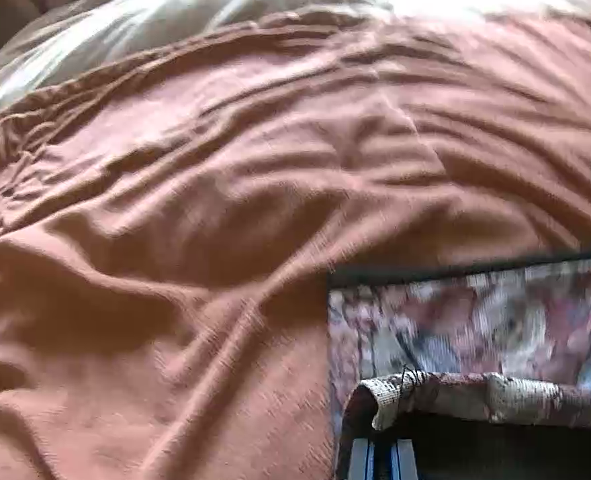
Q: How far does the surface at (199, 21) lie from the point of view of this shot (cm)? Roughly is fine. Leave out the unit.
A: 50
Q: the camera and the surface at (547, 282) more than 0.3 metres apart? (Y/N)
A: N
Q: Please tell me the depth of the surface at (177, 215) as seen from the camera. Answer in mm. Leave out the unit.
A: 235
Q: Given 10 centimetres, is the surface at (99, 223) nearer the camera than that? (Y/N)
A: N
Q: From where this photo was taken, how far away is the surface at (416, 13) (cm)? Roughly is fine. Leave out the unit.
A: 52
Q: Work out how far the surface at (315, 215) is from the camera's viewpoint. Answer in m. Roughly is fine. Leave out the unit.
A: 0.22
